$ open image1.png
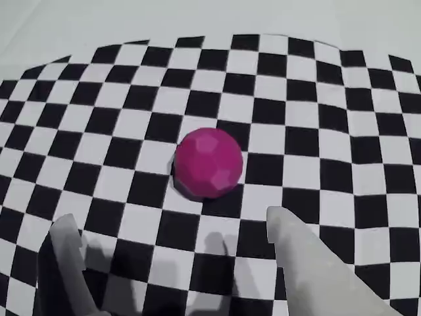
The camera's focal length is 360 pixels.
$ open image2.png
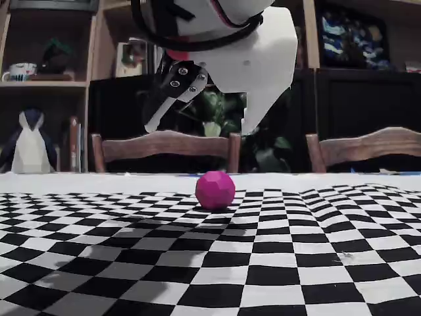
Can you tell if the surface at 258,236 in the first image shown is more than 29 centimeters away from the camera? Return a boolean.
false

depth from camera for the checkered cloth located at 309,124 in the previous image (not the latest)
about 21.1 centimeters

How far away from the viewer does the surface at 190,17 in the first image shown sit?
about 26.5 centimeters

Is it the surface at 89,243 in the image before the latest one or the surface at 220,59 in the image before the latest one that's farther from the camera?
the surface at 220,59 in the image before the latest one

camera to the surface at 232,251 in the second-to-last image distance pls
about 17.0 centimeters

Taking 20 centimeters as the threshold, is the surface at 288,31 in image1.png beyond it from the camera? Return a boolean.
true

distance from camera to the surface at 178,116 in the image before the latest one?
about 21.3 centimeters

